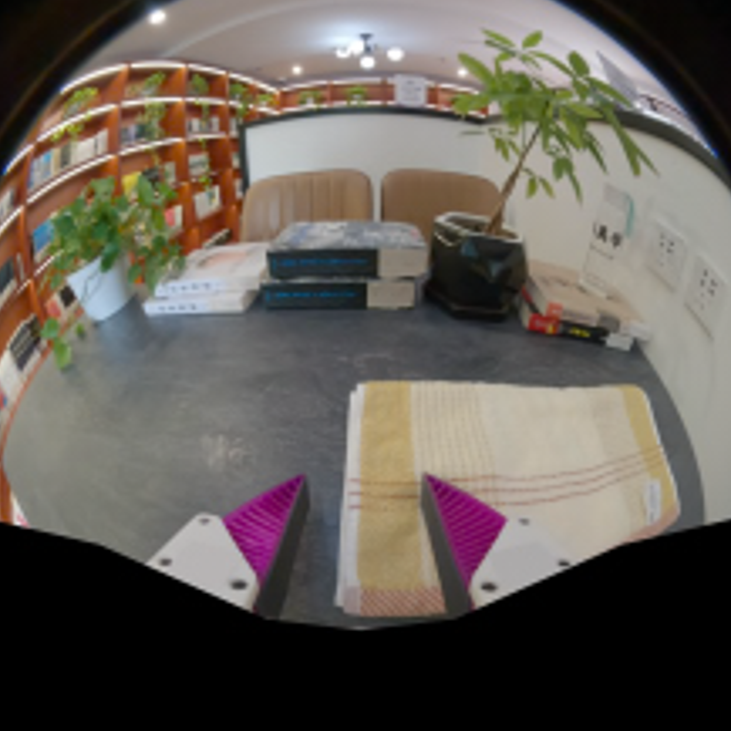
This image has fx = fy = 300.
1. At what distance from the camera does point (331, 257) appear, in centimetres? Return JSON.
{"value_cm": 34.3}
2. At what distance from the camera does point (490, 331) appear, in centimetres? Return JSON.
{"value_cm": 34.7}
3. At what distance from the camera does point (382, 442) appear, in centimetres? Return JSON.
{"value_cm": 21.4}
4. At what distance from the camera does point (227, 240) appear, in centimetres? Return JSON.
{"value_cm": 283.9}
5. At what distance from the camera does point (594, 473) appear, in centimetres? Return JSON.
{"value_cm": 17.8}
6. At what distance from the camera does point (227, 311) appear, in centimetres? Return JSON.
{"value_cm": 38.7}
